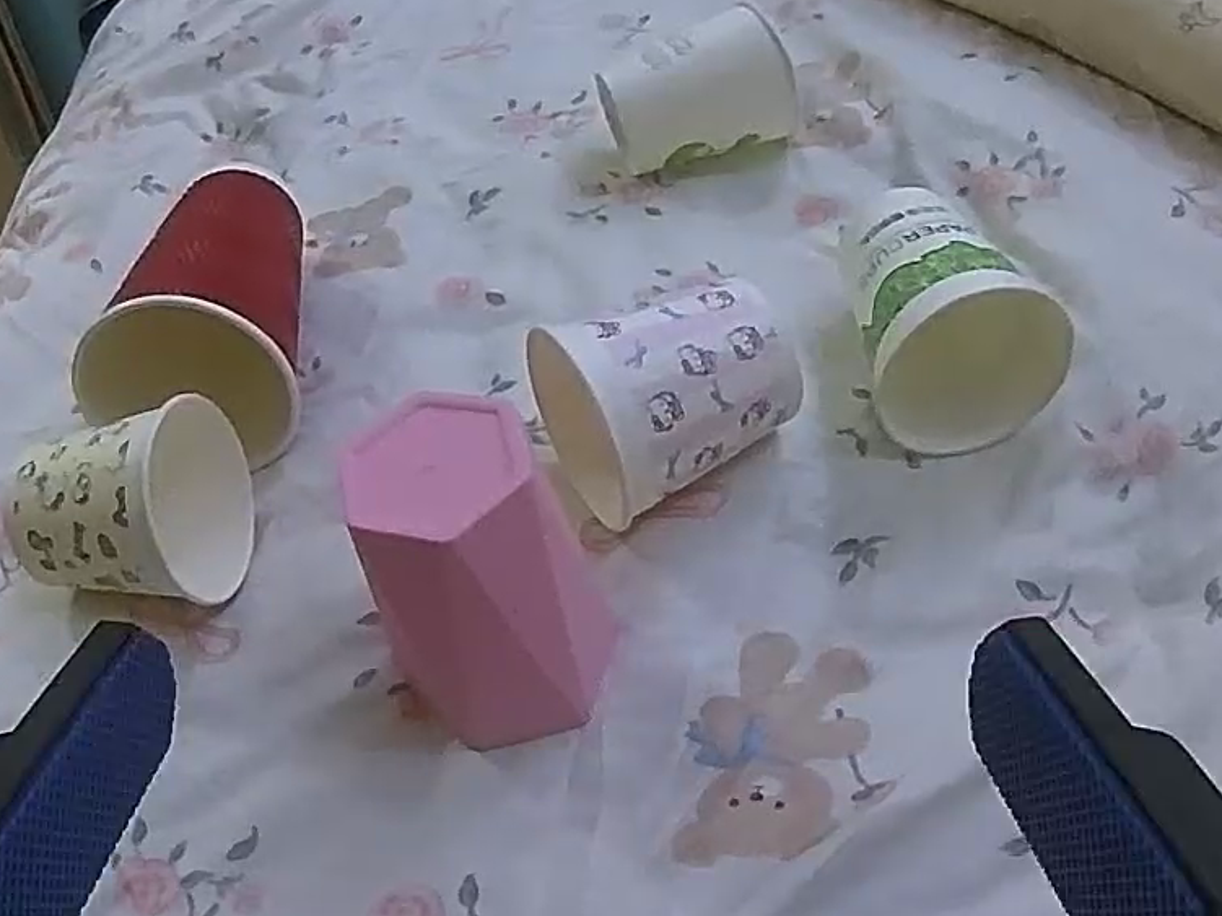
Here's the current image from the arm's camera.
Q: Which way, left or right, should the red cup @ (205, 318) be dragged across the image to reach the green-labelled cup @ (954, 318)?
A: right
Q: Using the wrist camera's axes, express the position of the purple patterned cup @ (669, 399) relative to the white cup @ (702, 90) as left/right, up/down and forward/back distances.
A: left by 3 centimeters, down by 13 centimeters, back by 14 centimeters
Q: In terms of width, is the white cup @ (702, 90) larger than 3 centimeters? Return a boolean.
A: true
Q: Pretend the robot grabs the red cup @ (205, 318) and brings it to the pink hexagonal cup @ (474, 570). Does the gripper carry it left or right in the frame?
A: right
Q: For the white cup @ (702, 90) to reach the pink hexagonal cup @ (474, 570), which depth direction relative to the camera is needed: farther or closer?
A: closer
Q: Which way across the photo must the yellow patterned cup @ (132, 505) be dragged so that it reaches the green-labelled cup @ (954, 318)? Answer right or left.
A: right
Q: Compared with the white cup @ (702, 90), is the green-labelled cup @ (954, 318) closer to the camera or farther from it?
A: closer
